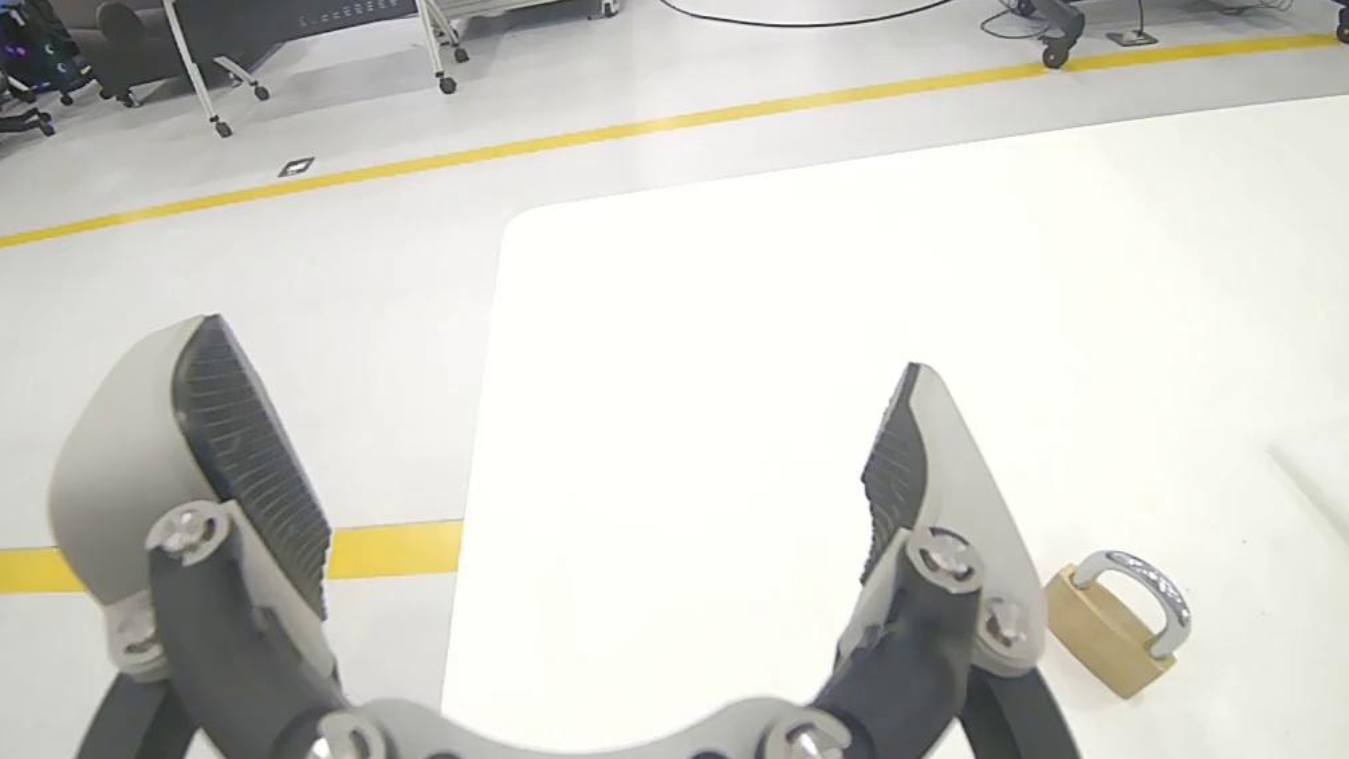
Prompt: 2.9 centimeters wide hole, the padlock pass or not
Response: no

Prompt: From where this photo was taken, how far away is the padlock?
Response: 22.7 centimeters

